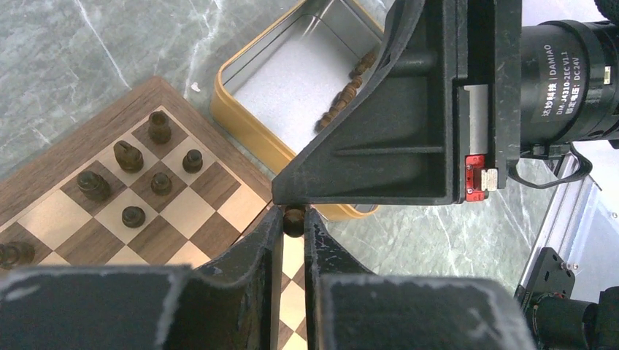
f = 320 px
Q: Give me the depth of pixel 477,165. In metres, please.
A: Around 0.130 m
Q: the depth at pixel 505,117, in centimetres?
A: Around 12.1 cm
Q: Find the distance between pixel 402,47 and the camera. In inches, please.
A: Around 5.1 in
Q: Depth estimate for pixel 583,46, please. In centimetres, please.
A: Around 13.0 cm
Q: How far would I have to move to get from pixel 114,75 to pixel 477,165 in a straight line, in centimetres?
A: Around 29.0 cm
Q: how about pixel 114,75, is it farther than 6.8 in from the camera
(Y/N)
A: Y
